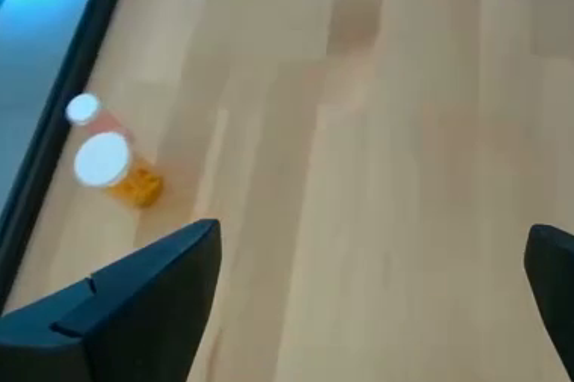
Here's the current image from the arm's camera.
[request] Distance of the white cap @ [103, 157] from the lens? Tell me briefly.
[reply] Depth: 0.375 meters.
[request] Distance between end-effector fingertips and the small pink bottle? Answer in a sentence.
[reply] That's about 0.364 meters.
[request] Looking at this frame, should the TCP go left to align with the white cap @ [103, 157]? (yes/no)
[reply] yes
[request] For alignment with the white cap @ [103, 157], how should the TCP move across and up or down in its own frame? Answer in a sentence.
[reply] Move 0.186 meters to the left and 0.069 meters down.
